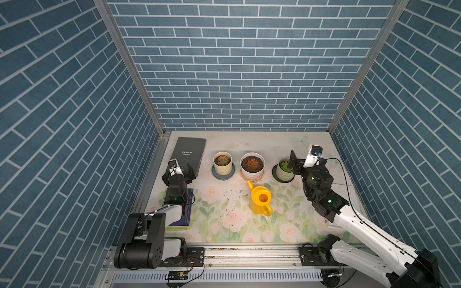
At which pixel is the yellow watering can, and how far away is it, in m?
(261, 196), 0.812 m
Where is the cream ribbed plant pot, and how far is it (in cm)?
(222, 160), 96.7 cm
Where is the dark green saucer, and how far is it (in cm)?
(273, 171), 102.2 cm
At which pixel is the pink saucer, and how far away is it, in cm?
(261, 178), 99.2 cm
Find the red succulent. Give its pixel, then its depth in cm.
(253, 164), 93.5 cm
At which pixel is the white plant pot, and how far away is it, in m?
(252, 163), 0.936 m
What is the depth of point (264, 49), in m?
0.855
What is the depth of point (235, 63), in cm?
90.9
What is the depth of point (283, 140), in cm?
119.6
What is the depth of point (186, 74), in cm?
95.0
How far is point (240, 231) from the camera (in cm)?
82.2
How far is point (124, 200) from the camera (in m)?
0.871
